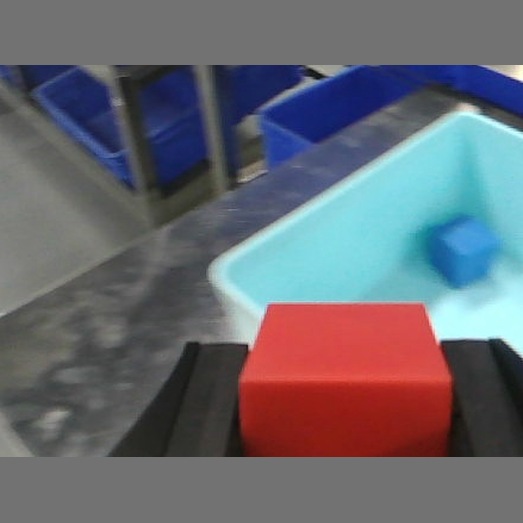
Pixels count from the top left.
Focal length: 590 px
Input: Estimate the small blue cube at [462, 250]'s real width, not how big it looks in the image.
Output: 52 mm
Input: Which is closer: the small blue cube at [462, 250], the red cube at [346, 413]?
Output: the red cube
